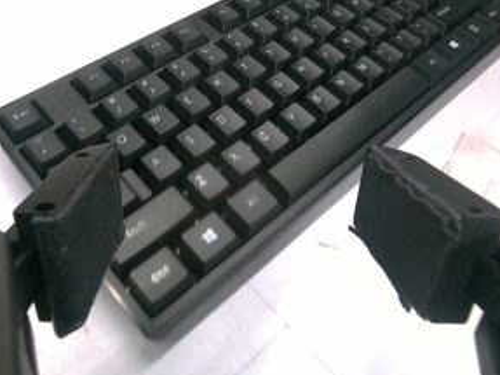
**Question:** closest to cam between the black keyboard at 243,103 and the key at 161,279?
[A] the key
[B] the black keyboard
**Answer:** [A] the key

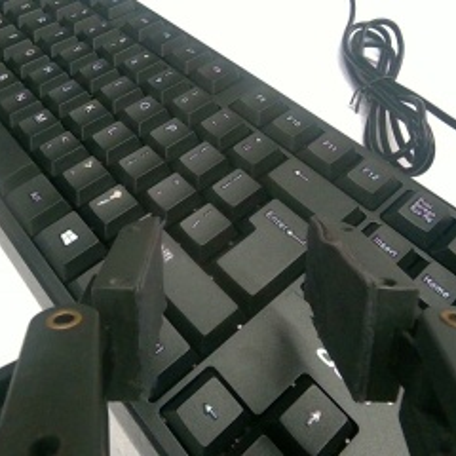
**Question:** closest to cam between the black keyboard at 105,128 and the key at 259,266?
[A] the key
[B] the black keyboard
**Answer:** [A] the key

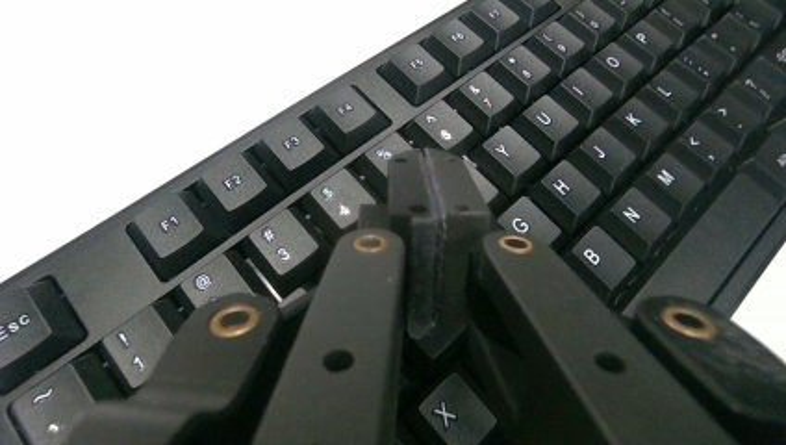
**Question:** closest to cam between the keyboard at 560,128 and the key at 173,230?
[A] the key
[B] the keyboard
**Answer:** [A] the key

